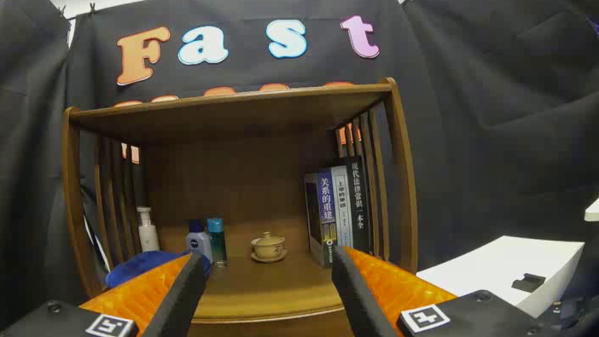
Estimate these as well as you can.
Relative to the camera, the white pump bottle at (148, 230) sits at a depth of 23.9 inches.
In the depth comparison of the surface at (346, 225) and the wooden countertop at (266, 288), the closer one is the wooden countertop at (266, 288).
Comparing the brown wooden cabinet at (241, 199) and the small dark-capped bottle at (198, 241), the more distant object is the brown wooden cabinet.
Measured in 3D, the distance from the white pump bottle at (148, 230) to the wooden countertop at (266, 288) is 13.2 inches.
From the lens, the surface at (265, 29) is about 47.8 inches away.
